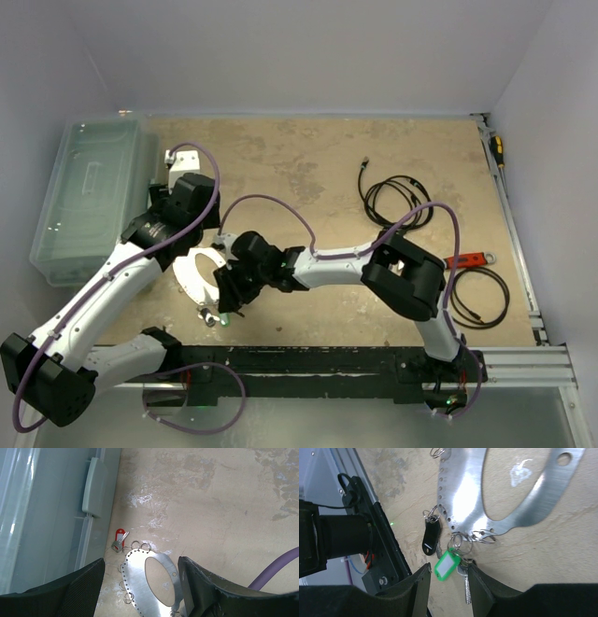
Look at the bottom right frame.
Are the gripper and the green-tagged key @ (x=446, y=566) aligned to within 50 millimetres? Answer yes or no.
yes
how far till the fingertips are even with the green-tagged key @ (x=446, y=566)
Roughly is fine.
approximately 0.01 metres
